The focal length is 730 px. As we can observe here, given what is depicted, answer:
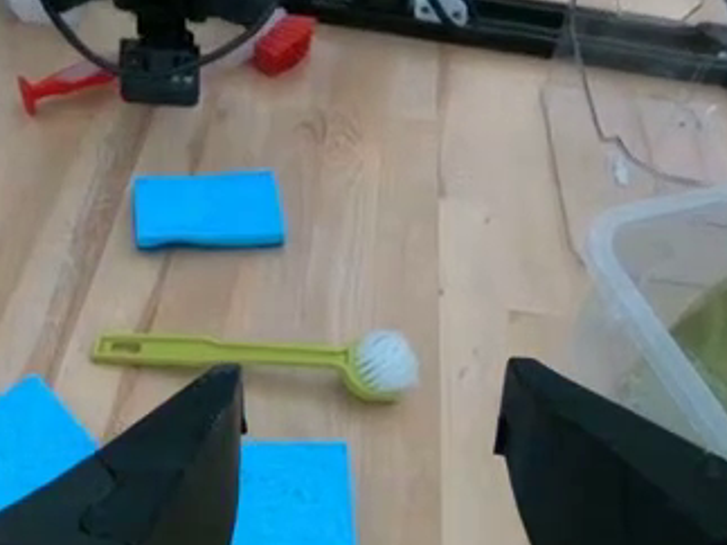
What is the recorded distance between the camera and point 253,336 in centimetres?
46.5

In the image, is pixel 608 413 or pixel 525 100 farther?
pixel 525 100

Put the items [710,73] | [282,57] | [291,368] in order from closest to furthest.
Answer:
1. [291,368]
2. [282,57]
3. [710,73]

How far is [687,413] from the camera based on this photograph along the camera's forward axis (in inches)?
12.44

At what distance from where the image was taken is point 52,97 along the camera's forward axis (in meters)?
0.572

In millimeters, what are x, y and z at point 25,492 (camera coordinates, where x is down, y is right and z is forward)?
(115, -177, 364)

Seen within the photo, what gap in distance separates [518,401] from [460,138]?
1.773 ft

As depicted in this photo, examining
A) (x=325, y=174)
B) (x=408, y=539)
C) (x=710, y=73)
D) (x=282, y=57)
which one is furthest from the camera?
(x=710, y=73)

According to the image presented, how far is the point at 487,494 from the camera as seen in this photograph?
0.428m

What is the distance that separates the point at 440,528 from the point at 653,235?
0.639 ft

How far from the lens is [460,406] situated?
1.512ft

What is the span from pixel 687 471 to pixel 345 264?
44.5 cm

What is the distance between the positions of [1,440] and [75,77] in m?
0.311

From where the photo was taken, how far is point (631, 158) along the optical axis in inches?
25.06

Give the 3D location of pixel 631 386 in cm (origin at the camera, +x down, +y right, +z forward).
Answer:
(5.8, 13.5, 38.2)

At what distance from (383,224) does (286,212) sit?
7.3cm

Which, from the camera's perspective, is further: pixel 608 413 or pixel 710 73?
pixel 710 73

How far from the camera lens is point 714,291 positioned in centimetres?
41.2

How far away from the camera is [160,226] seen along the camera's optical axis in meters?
0.489

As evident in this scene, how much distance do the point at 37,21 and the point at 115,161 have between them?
0.195 meters

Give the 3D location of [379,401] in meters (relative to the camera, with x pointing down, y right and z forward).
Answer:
(0.080, 0.008, 0.452)

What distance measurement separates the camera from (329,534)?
38.1 cm
